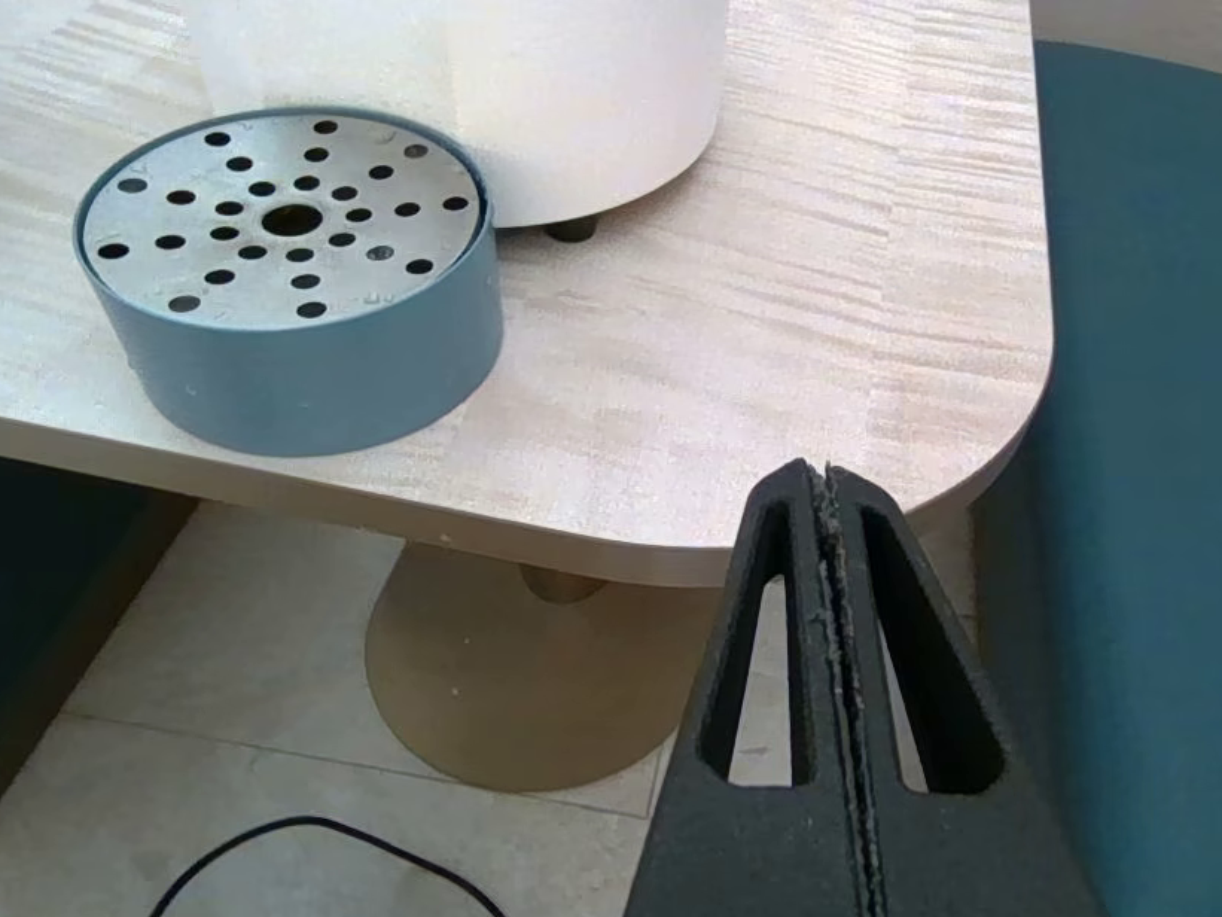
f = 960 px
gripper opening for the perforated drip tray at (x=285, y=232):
109 millimeters
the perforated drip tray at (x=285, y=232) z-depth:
303 millimeters
